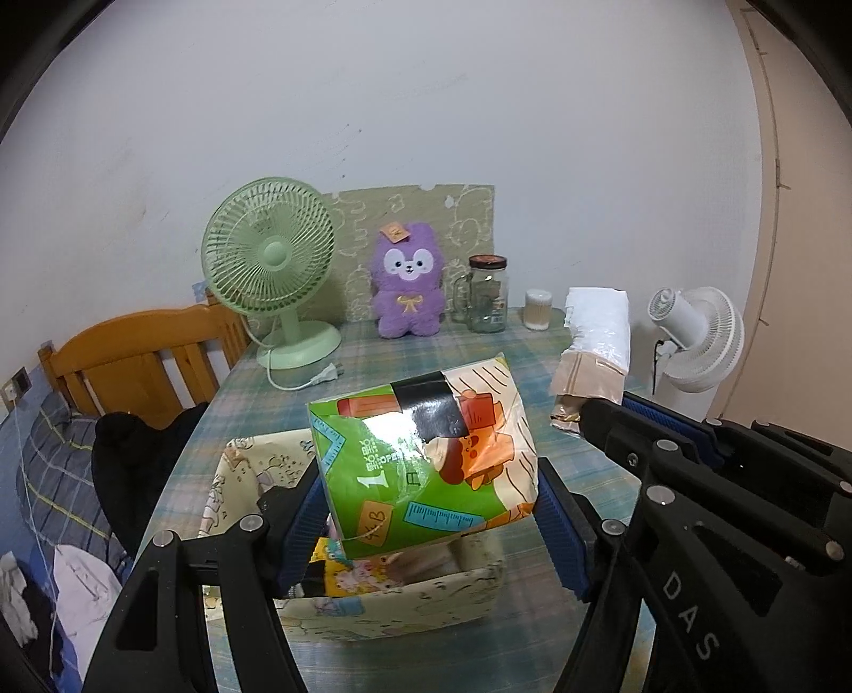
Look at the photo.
Operator: If the purple plush toy and the white fan seen at (702, 323) were accidentally swapped, on which side of the purple plush toy would the white fan seen at (702, 323) then be, left or right?
Robot: left
Operator: Suppose the arm on whichever side of the frame is closer handles the green desk fan seen at (267, 246). Is that the left-side arm?
Robot: yes
Operator: If x increases rightward in the image, is the image x of the green desk fan seen at (267, 246) minus the image x of the purple plush toy negative or positive?
Robot: negative
Operator: Does the purple plush toy fail to be farther from the lens than the green desk fan seen at (267, 246)?
Robot: no
